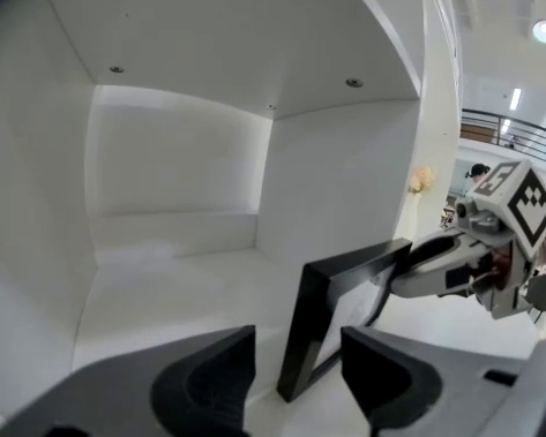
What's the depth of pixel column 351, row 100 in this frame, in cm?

16cm.

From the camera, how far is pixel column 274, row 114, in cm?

Approximately 26cm.

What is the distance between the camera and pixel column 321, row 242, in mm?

Looks like 203mm.

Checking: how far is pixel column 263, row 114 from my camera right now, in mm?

Looks like 266mm.

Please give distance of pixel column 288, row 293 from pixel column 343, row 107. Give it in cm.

Around 23cm, point to point.

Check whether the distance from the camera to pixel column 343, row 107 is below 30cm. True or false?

True.

